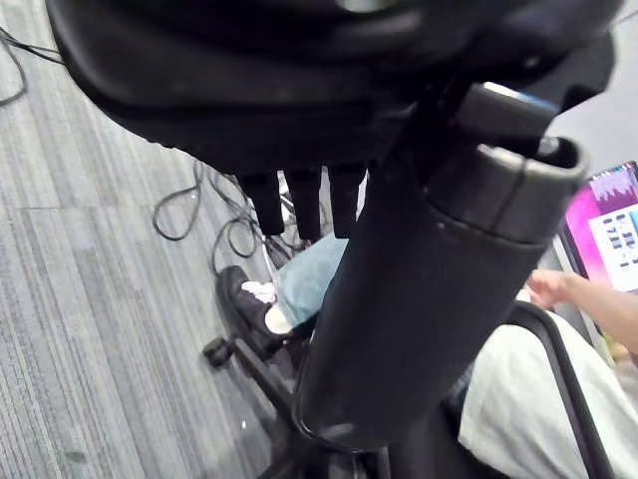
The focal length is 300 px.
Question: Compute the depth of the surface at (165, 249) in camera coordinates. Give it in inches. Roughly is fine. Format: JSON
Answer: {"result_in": 26}

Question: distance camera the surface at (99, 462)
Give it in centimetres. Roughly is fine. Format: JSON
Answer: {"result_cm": 47}

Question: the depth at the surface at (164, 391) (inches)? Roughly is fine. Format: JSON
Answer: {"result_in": 23}

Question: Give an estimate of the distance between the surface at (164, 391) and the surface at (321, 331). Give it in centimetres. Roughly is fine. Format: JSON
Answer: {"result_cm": 64}

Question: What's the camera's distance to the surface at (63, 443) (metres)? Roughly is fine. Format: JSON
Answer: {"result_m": 0.44}

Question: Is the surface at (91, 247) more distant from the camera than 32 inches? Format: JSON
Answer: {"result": false}

